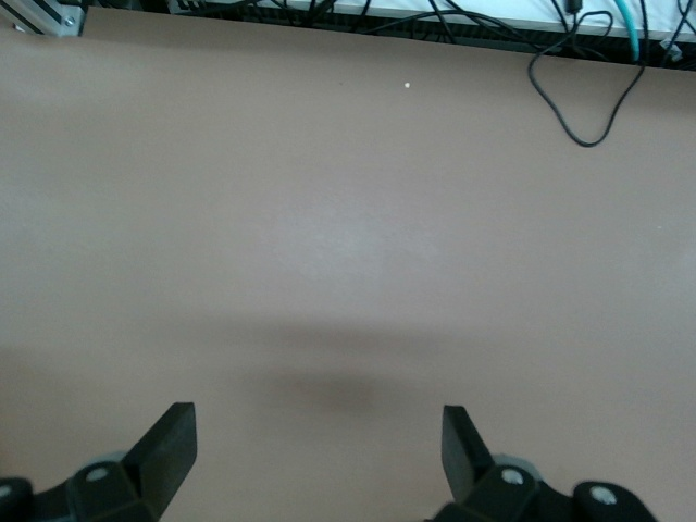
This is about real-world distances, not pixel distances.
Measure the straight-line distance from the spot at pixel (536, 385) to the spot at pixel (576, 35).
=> distance from the spot at pixel (536, 385) to the spot at pixel (576, 35) is roughly 17 inches
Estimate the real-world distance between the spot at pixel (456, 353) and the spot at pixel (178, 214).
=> Taking depth into account, the spot at pixel (456, 353) and the spot at pixel (178, 214) are 15 inches apart.
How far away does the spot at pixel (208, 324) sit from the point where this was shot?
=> The picture puts the spot at pixel (208, 324) at a depth of 20 inches.
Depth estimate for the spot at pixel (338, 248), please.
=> The spot at pixel (338, 248) lies at roughly 20 inches from the camera.
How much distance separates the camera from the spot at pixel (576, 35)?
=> The range from the camera to the spot at pixel (576, 35) is 20 inches.
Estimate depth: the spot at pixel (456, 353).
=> From where the picture was taken, the spot at pixel (456, 353) is about 20 inches away.
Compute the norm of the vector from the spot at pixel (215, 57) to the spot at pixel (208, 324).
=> As the crow flies, the spot at pixel (215, 57) to the spot at pixel (208, 324) is 13 inches.
